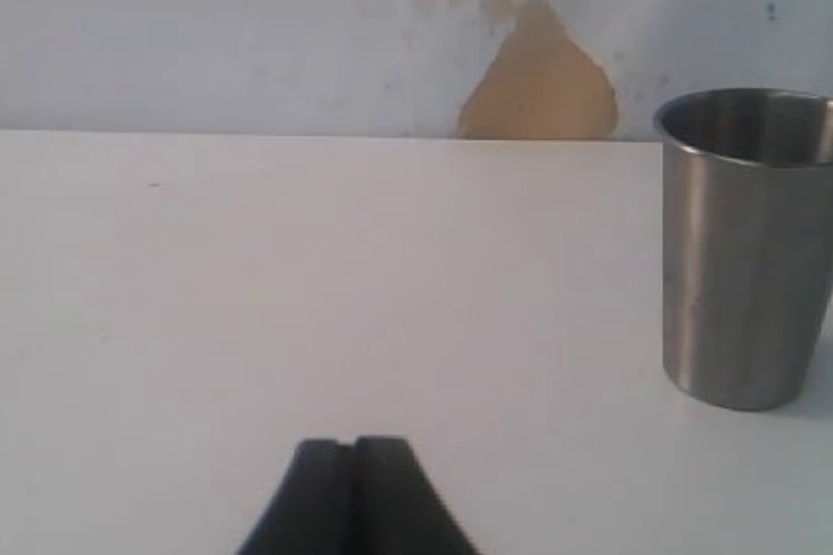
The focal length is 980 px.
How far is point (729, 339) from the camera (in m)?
0.410
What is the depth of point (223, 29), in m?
0.703
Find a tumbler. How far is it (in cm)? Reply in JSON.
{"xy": [765, 247], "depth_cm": 38.2}
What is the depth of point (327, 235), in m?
0.588
